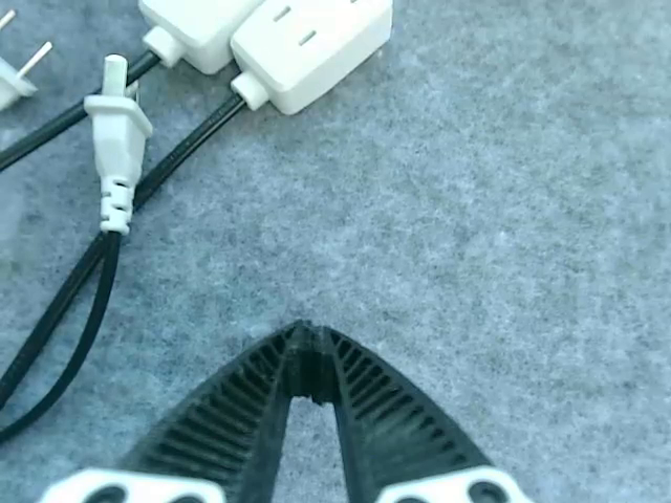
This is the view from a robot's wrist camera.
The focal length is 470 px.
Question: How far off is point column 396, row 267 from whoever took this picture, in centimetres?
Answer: 15.0cm

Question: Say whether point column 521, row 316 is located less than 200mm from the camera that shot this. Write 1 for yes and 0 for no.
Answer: 1

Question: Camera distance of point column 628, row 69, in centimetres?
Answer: 16.5cm

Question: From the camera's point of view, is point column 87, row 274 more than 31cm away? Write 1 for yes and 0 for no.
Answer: 0

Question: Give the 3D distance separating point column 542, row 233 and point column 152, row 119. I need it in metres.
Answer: 0.132m

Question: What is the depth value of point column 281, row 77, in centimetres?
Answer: 14.2cm

